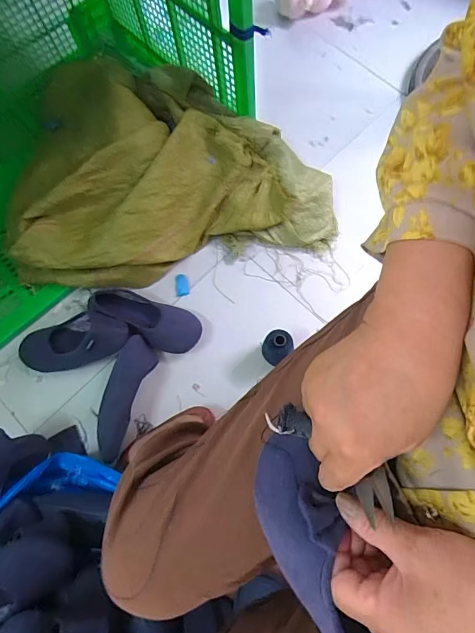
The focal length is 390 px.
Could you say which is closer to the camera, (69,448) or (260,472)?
(260,472)

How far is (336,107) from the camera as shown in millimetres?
1042

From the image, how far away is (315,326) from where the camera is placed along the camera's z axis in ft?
2.815

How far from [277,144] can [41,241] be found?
0.570m

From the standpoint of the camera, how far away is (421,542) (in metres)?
0.225

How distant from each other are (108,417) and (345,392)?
657mm

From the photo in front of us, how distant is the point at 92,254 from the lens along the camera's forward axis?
0.839m

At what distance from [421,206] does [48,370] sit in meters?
0.835

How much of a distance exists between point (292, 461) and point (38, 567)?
0.544m

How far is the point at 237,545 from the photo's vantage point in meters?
0.312

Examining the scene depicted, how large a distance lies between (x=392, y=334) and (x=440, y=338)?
0.026 metres

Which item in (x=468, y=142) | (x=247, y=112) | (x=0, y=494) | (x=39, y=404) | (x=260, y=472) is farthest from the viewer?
(x=247, y=112)

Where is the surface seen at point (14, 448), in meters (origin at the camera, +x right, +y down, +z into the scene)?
(-0.401, 0.239, 0.714)

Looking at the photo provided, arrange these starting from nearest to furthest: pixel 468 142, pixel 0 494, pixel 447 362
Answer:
pixel 447 362
pixel 468 142
pixel 0 494

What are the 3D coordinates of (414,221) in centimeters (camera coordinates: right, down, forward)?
(11.4, -6.0, 24.9)

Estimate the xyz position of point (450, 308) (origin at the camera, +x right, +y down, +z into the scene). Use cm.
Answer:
(12.2, -0.5, 22.1)

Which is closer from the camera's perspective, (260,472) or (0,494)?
(260,472)

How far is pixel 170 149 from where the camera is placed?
856 millimetres

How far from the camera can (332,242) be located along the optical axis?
2.996 ft

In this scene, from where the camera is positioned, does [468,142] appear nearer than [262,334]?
Yes

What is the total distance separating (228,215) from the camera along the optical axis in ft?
2.969

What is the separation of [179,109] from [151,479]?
0.833 meters

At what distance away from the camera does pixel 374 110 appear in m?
1.048
